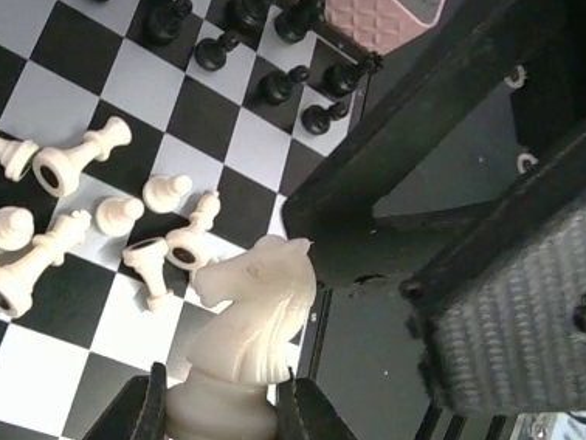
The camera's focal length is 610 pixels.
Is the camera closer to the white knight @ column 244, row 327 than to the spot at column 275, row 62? Yep
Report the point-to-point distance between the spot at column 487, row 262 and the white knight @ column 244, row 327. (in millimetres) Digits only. 36
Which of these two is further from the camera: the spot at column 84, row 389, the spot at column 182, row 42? spot at column 182, row 42
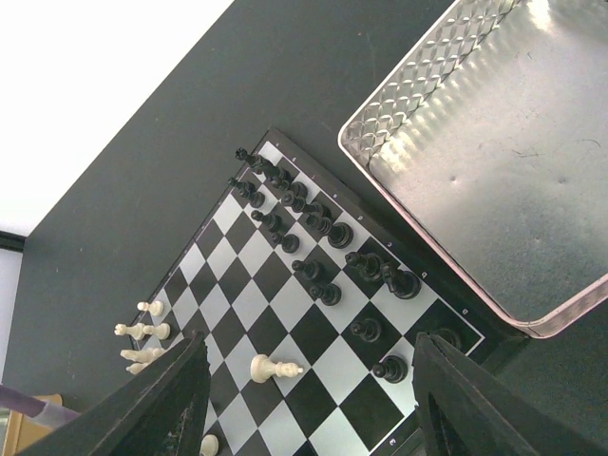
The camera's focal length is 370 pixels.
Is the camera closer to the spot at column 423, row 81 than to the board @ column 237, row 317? Yep
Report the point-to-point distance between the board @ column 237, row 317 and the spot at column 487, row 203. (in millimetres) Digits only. 209
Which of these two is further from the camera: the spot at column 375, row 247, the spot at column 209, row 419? spot at column 209, row 419
